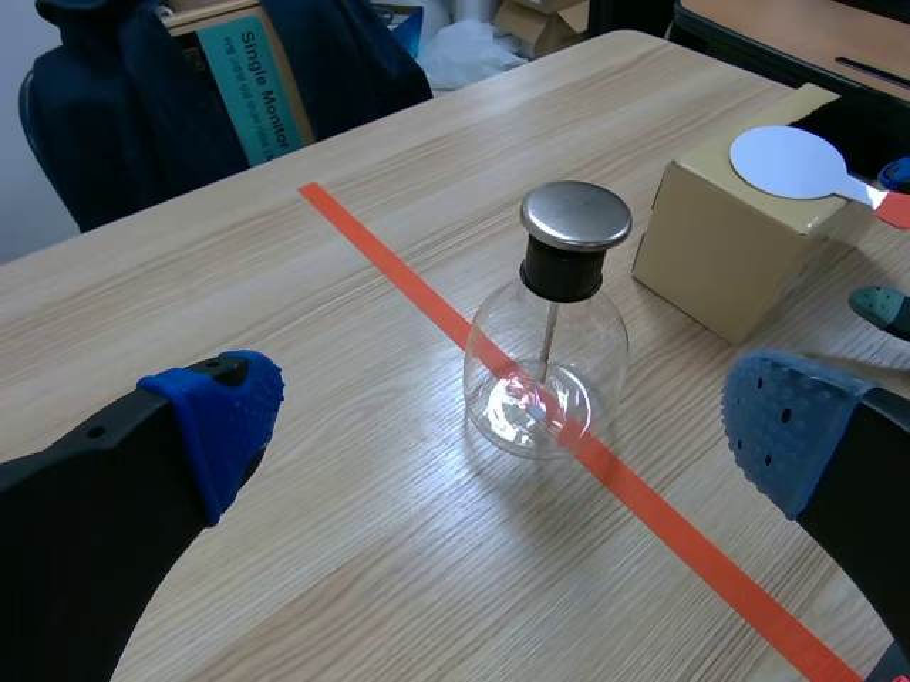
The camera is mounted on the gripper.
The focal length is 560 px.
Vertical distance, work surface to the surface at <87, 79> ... 6.8 centimeters
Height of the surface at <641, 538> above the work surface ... 0.0 centimeters
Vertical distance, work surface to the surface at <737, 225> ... 8.4 centimeters
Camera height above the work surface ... 30.5 centimeters
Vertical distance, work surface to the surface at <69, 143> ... 2.8 centimeters
